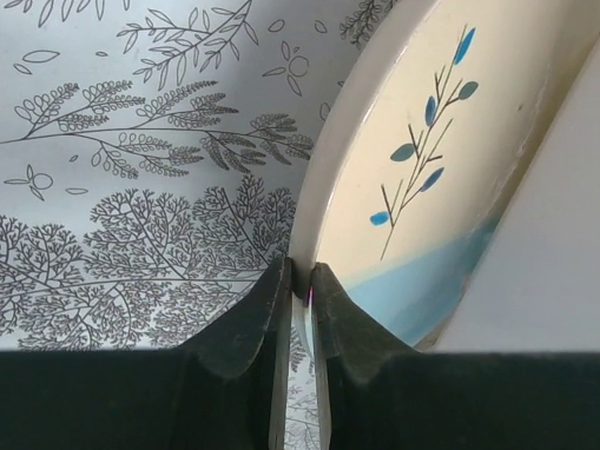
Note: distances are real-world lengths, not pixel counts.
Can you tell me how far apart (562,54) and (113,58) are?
0.192 metres

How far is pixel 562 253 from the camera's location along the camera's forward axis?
0.216 m

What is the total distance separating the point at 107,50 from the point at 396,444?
139 millimetres

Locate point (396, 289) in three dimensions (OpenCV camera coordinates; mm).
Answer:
(46, 30, 218)

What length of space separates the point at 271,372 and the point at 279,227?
118 millimetres

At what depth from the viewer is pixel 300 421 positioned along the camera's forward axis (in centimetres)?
30.8

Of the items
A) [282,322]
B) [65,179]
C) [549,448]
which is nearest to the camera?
[549,448]

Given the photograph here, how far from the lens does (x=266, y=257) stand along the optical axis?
0.215m

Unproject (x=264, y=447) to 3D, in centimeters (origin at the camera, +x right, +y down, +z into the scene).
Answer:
(-0.6, 4.0, 8.5)

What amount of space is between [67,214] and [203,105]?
6.0cm

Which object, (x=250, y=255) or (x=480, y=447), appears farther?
(x=250, y=255)

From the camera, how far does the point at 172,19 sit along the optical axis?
0.142 metres

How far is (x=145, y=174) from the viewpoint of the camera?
0.541ft

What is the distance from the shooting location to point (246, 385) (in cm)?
6.1

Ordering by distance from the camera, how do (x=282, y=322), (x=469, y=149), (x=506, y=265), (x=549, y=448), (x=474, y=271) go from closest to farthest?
(x=549, y=448) → (x=282, y=322) → (x=469, y=149) → (x=506, y=265) → (x=474, y=271)

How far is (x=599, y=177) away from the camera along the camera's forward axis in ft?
0.673

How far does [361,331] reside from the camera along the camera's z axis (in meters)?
0.088

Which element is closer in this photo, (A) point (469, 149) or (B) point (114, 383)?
(B) point (114, 383)

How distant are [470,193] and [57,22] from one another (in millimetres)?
185

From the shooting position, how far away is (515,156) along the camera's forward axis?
0.236 meters

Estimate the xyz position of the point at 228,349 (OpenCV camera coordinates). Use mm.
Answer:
(-12, 21, 78)

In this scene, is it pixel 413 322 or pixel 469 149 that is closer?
pixel 469 149

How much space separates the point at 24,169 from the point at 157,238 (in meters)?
0.053
